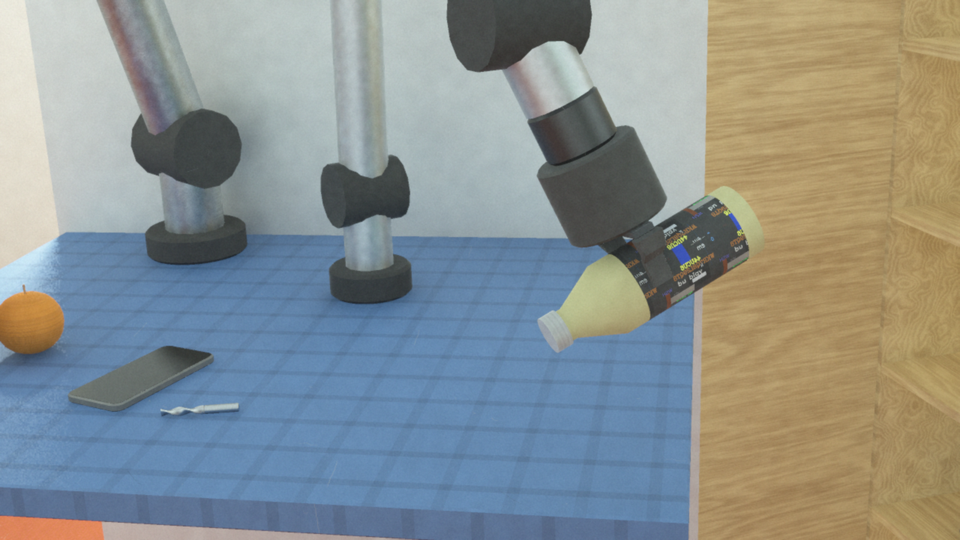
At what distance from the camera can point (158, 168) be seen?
1576 millimetres

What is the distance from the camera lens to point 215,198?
160.4 centimetres

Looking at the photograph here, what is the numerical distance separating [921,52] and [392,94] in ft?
2.37

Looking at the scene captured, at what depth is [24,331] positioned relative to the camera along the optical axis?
126.1cm

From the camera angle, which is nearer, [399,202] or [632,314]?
[632,314]

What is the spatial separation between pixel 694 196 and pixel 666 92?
140 millimetres

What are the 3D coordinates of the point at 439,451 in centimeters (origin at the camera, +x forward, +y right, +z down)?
(103.6, -3.5, 15.4)

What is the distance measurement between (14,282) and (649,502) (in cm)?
94.9

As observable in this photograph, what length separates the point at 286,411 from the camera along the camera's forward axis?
1128mm

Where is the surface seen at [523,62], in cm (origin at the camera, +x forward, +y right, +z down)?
(88.1, 3.1, -14.9)

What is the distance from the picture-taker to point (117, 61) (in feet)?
5.48

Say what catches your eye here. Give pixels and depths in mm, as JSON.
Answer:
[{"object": "bottle", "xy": [628, 285], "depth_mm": 915}]

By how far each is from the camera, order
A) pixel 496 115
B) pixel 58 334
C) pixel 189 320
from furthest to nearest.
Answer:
pixel 496 115 > pixel 189 320 > pixel 58 334

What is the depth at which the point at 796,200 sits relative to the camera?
5.673 feet

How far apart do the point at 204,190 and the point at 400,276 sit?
1.104ft

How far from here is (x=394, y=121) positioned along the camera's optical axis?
5.338 ft

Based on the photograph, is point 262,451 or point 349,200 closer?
point 262,451

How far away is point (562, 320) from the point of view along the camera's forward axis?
0.92m
